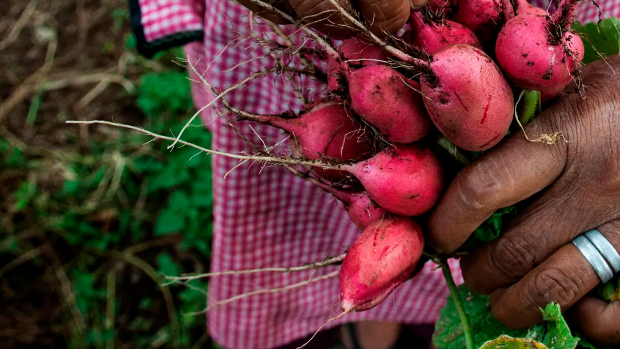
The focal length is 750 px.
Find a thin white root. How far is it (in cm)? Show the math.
Pixel: (212, 151)
Opposite edges: (65, 121), (339, 167)
Span in pixels = sqrt((339 - 65)^2 + (167 - 121)^2) = 278 px
True span ≈ 10.5 cm
Distance from the camera = focal length * true span / span in pixels = 750 * 10.5 / 278 = 28.3 cm
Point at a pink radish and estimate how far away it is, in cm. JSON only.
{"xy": [547, 33], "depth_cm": 26.0}
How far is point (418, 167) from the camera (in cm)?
28.1
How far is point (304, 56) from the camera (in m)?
0.306
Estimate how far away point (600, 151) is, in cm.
27.4
